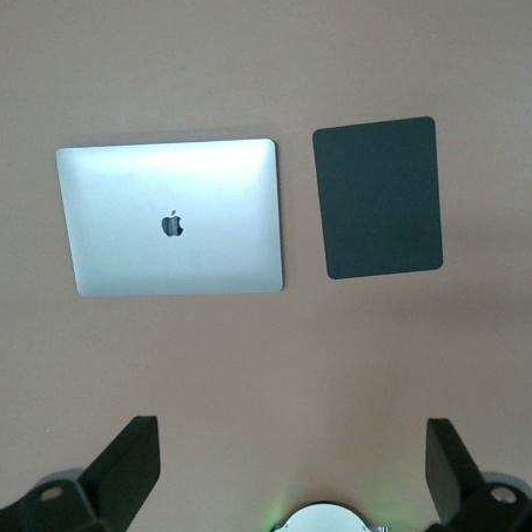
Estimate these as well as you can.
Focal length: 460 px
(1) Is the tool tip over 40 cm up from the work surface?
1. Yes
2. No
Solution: 1
